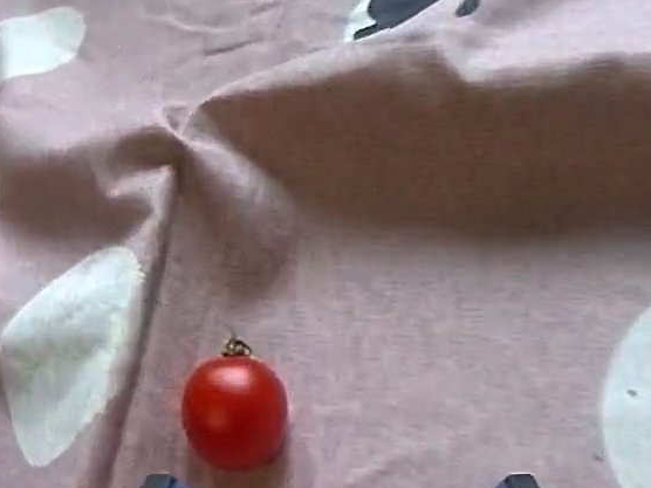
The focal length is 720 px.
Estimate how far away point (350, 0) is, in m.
0.260
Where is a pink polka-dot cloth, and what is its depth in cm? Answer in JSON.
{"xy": [578, 206], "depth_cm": 18.8}
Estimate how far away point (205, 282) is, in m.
0.209
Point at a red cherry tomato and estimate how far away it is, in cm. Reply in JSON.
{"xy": [235, 413], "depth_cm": 17.8}
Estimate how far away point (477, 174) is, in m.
0.196
